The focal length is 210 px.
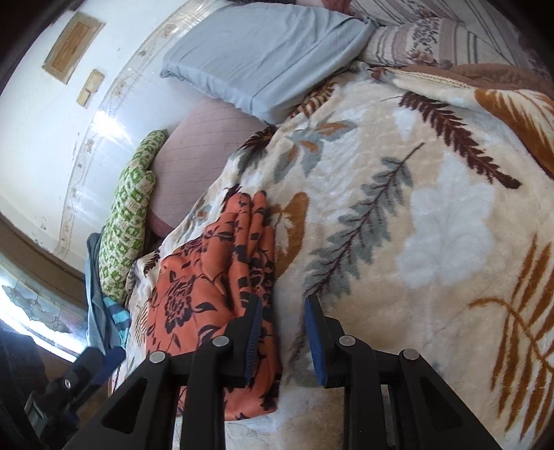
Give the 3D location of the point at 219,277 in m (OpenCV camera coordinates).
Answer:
(-0.059, 0.032, 0.197)

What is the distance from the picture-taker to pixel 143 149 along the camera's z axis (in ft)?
1.776

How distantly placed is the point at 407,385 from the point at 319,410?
82 mm

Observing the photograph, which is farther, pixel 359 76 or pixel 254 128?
pixel 254 128

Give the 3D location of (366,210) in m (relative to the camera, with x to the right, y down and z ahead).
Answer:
(0.083, -0.033, 0.194)

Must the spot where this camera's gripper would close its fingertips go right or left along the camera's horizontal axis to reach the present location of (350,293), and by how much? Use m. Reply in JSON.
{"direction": "right", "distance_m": 0.056}

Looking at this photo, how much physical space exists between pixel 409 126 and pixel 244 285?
0.262m

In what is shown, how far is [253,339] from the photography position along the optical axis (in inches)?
3.41

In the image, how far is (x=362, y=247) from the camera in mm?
179

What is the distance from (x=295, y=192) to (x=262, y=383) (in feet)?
0.766

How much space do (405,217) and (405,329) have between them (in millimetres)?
93

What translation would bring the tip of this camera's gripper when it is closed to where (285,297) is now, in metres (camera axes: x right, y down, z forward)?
(0.003, 0.018, 0.081)

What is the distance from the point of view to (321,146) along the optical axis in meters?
0.290

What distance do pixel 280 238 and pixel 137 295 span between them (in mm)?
601

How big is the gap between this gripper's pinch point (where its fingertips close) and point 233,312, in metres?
0.068

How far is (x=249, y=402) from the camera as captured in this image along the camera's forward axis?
131mm

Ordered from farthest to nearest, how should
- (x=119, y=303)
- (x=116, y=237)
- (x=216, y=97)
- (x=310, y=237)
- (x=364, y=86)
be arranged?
(x=119, y=303)
(x=116, y=237)
(x=216, y=97)
(x=364, y=86)
(x=310, y=237)

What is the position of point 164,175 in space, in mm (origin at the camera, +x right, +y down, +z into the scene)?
(-348, -205, 544)

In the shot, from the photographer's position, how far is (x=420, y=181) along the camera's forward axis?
0.529ft

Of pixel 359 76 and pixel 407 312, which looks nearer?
pixel 407 312

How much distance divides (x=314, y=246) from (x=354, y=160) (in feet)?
0.397

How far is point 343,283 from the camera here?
17.6 centimetres

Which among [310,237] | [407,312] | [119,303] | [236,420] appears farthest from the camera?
[119,303]

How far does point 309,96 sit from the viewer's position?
0.353 metres

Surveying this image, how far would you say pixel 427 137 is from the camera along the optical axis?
0.561ft

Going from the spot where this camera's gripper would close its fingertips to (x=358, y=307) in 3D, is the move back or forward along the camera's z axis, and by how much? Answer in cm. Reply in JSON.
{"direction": "forward", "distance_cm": 2.5}

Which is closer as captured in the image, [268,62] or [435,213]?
[435,213]
